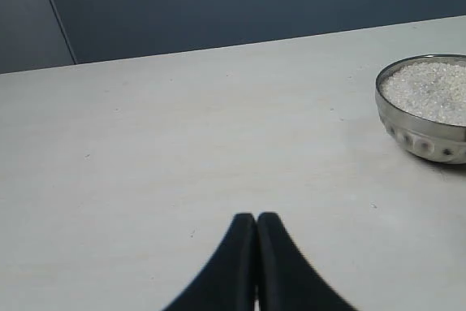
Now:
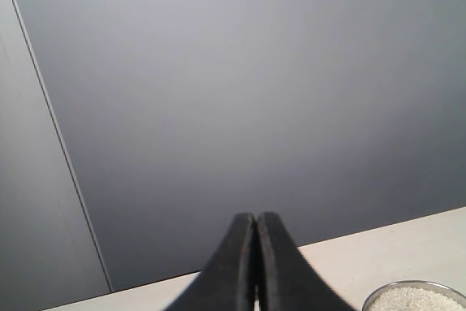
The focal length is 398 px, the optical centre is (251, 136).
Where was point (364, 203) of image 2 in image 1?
[379, 11]
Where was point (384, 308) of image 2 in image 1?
[405, 80]
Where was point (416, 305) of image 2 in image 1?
[447, 82]
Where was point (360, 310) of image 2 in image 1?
[365, 95]
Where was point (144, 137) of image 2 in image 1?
out of view
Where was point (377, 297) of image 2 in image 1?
[397, 70]
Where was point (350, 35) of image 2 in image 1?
out of view
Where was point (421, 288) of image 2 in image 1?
[457, 65]
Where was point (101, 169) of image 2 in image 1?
out of view
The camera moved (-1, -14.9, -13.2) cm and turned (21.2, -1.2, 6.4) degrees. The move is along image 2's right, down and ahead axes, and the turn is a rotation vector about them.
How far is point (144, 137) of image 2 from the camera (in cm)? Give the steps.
Same point in image 1: out of view, so can't triangulate
Depth ~ 94.3 cm
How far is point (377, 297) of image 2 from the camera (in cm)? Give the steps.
Same point in image 1: (397, 70)
Lens distortion: small
Corrected for the turn = (397, 70) rotated by (-21.2, 1.2, -6.4) degrees = (407, 202)
Parallax in y = 202 - 297 = -95 px
Pixels from centre = 202 - 136 = 66 px
Depth = (focal length * move down - pixels from centre * move ahead) / parallax = (398 * (-14.9) - 66 * (-13.2)) / (-95) = (-5930.2 - (-871.2)) / (-95) = -5059 / (-95) = 53.3 cm
